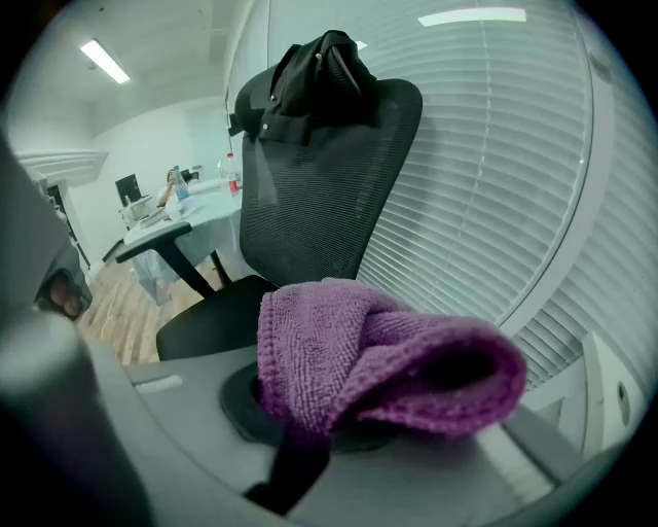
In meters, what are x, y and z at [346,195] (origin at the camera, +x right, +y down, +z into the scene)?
(0.039, -0.120, 0.280)

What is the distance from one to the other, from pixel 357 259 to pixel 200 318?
0.54 meters

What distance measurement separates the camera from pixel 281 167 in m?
0.36

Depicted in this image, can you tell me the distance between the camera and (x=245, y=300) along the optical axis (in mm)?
515

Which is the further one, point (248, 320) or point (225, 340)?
point (248, 320)

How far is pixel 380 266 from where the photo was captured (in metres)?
0.41

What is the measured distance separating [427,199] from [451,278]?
0.17 metres

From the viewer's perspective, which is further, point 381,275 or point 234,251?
point 234,251

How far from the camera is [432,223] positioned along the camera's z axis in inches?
10.66

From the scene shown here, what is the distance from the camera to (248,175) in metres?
0.45

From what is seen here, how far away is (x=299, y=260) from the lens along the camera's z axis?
1.284ft

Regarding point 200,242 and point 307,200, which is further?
point 200,242

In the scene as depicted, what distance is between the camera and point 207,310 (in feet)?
1.50

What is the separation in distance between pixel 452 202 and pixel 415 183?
8.1cm

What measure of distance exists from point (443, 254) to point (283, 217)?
0.38m

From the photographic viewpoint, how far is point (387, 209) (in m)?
0.34

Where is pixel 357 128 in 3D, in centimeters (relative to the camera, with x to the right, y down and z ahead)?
(5.7, -24.0, 23.4)
